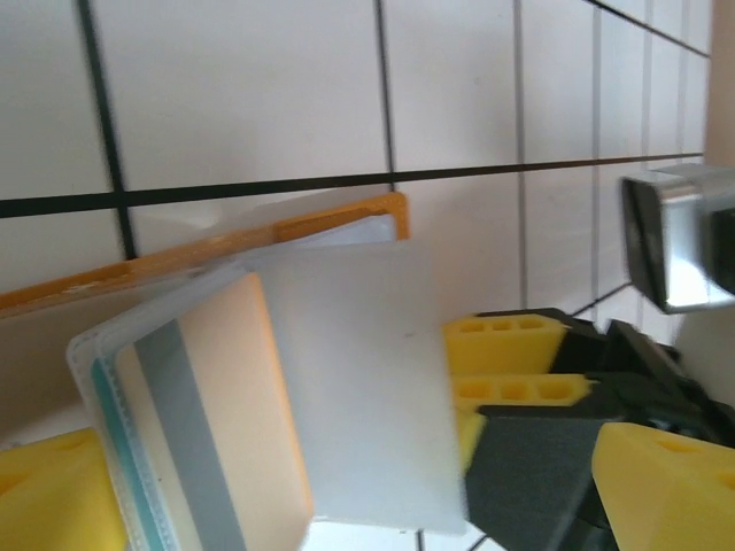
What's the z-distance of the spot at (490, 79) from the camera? ~21.8 centimetres
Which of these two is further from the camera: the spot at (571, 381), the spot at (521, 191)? The spot at (521, 191)
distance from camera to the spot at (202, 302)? ~11.1 centimetres
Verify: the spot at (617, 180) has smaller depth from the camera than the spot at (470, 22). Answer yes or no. No
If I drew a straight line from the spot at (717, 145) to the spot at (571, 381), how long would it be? ~53.2 centimetres
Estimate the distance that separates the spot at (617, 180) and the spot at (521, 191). ~14.0 centimetres
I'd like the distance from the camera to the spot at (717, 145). ~50.9 centimetres
